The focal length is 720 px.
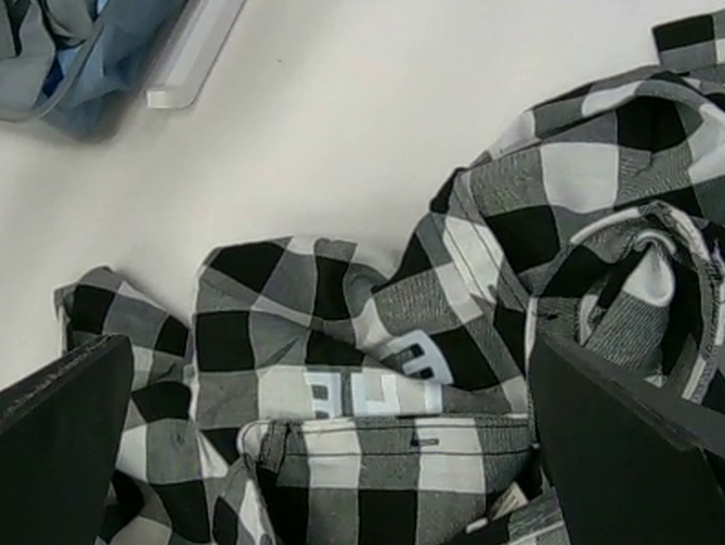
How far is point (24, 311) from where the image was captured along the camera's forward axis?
1.923 feet

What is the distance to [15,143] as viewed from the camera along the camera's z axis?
0.684 metres

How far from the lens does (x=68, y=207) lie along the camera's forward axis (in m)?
0.615

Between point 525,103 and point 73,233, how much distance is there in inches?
15.10

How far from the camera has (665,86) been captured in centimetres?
36.9

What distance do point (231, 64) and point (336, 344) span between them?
1.030 feet

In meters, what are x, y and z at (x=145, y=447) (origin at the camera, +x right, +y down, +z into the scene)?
(-0.128, 0.103, 0.418)

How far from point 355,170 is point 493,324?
0.183 metres

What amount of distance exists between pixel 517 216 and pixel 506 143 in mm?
91

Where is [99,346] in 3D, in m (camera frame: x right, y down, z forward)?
(-0.050, 0.014, 0.135)

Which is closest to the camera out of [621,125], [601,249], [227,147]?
[601,249]

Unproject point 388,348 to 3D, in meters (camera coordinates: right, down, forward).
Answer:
(0.014, 0.042, 0.396)

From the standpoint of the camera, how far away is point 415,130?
498mm

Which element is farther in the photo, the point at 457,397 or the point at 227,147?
the point at 227,147

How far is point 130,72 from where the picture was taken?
0.633 m

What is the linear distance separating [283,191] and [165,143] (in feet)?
0.458

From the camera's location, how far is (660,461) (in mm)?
93

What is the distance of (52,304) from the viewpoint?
0.576 metres

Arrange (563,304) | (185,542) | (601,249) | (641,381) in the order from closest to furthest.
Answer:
(641,381)
(601,249)
(563,304)
(185,542)

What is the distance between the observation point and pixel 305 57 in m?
0.571

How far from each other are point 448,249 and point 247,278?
139mm

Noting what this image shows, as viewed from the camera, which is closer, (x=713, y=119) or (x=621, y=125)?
(x=713, y=119)

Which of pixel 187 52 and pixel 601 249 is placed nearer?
pixel 601 249
